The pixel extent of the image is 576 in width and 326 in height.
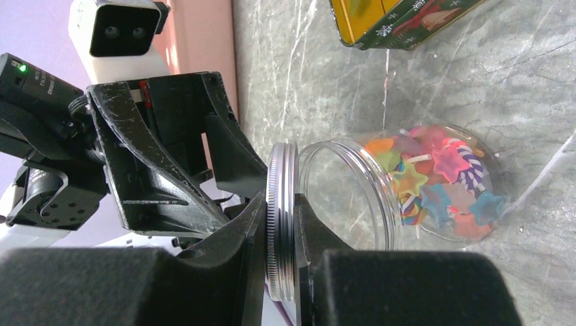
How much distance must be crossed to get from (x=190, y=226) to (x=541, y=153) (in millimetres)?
199

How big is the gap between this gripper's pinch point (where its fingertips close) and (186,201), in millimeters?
60

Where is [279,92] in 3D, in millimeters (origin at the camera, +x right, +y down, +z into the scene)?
(-19, -98, 415)

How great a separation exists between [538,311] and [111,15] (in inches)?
11.73

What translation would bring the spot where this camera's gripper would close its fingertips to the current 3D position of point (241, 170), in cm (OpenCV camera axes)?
(-3.3, -1.2, 7.4)

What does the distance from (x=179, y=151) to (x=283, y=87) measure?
228 millimetres

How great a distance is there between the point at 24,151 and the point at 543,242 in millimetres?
369

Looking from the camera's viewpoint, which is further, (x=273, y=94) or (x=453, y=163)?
(x=273, y=94)

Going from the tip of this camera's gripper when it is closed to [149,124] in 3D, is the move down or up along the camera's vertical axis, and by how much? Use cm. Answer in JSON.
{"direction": "up", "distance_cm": 4.2}

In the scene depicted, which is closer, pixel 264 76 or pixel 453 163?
pixel 453 163

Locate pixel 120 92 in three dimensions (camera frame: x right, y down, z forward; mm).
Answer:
(-102, -41, 173)

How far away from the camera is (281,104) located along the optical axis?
0.414 meters

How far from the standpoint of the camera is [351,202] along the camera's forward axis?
30.5 cm

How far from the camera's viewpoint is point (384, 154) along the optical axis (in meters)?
0.203

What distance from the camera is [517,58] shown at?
0.510 feet

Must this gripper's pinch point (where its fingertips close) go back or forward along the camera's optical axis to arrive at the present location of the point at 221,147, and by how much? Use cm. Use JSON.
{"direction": "forward", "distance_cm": 7.6}

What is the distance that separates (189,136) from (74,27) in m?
0.092

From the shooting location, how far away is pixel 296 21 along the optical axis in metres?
0.345

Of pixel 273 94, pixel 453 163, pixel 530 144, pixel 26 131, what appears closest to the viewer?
pixel 530 144

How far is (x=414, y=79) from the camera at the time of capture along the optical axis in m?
0.215

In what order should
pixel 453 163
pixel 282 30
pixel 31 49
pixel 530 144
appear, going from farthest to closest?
pixel 31 49
pixel 282 30
pixel 453 163
pixel 530 144

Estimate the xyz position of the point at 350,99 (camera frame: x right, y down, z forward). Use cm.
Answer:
(5.5, -5.9, 28.1)

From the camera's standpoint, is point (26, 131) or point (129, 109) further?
point (26, 131)

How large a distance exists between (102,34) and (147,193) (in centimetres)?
9.9

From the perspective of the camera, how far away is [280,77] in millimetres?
405

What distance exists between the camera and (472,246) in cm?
19.5

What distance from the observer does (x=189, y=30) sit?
478mm
